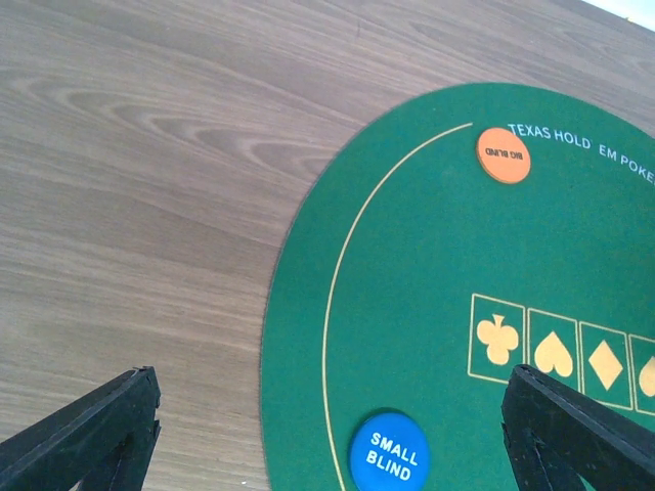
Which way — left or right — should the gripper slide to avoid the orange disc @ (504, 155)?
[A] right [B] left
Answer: B
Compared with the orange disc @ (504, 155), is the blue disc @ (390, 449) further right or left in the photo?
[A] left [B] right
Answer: A
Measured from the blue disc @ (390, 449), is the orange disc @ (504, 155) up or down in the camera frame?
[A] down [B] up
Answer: B
